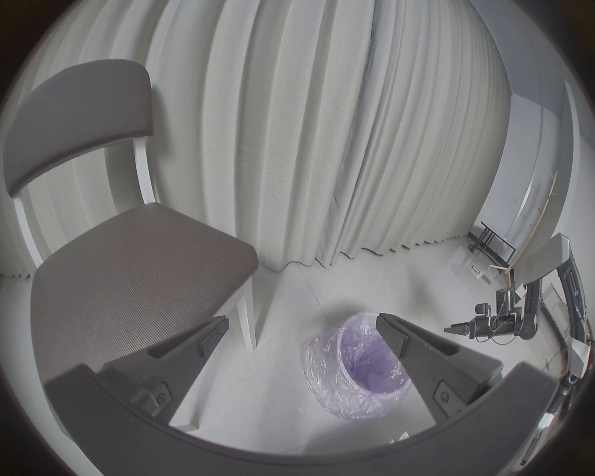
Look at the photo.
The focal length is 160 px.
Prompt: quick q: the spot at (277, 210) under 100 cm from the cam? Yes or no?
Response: yes

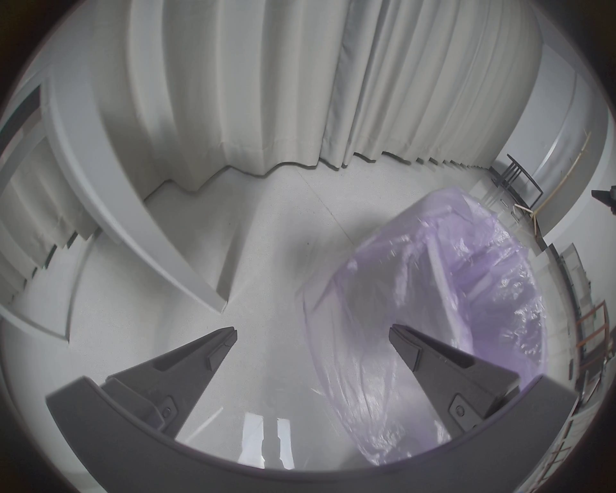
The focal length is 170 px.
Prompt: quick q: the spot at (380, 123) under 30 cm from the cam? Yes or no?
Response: no

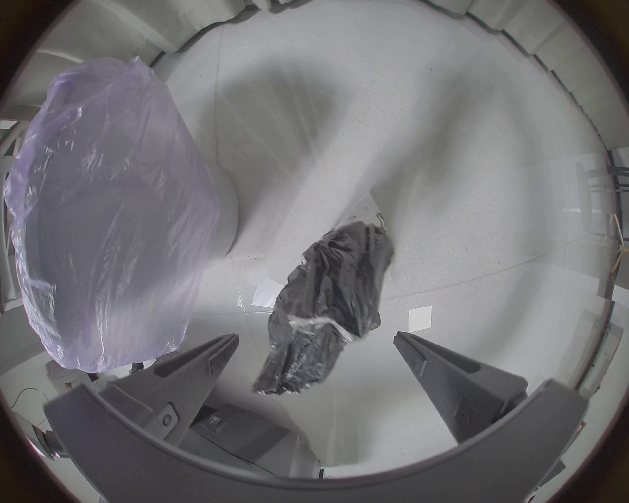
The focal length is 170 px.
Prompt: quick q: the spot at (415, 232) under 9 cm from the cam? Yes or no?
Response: no

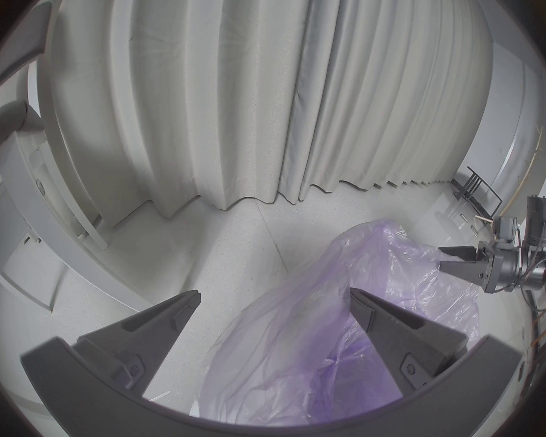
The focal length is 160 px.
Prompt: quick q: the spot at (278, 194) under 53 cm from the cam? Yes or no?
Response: no

